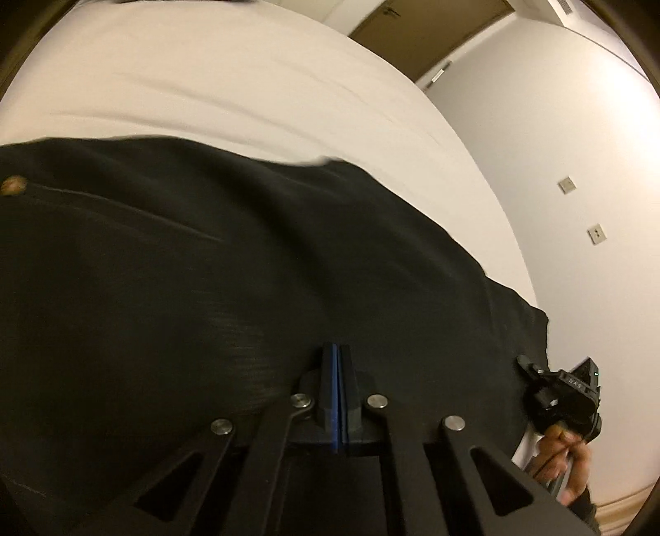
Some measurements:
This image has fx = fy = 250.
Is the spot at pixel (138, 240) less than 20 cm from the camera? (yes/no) yes
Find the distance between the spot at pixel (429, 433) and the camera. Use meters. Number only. 0.066
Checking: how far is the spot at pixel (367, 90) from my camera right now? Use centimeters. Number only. 40.2
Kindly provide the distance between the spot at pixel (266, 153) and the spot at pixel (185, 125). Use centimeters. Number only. 6.8
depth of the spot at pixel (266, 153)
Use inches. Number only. 6.7
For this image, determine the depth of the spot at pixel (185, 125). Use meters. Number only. 0.138
